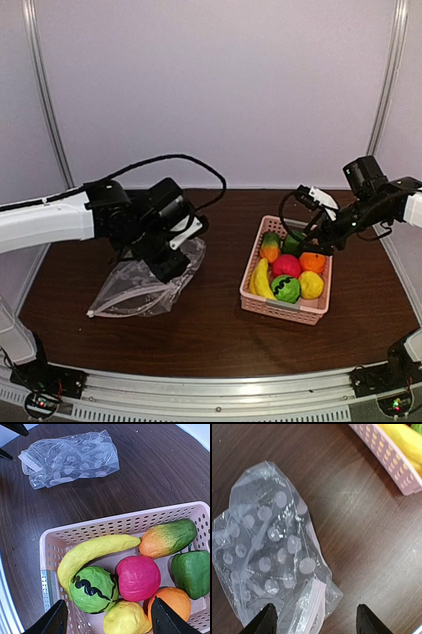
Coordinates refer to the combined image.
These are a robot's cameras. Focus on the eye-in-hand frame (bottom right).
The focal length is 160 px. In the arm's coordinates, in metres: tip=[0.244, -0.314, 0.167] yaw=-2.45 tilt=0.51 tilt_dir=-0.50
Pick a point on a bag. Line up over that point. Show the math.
Bag: at (269, 556)
Where the gripper would land: (337, 566)
Error right in the picture ≈ -0.111 m
Error up in the picture ≈ 0.013 m
Picture right, in the arm's axes = (cos(yaw), sin(yaw)) = (cos(-2.45), sin(-2.45)) = (-0.770, -0.638)
Picture up, in the arm's axes = (-sin(yaw), cos(yaw)) = (0.638, -0.770)
Move = error right × picture right + error up × picture up = -0.111 × (-0.770, -0.638) + 0.013 × (0.638, -0.770) = (0.094, 0.061) m
Target = tip + move = (0.244, -0.314) + (0.094, 0.061) = (0.338, -0.253) m
Distance to move = √(0.094² + 0.061²) = 0.112 m
Already lined up (within 0.02 m)? 0.112 ≥ 0.02, so no
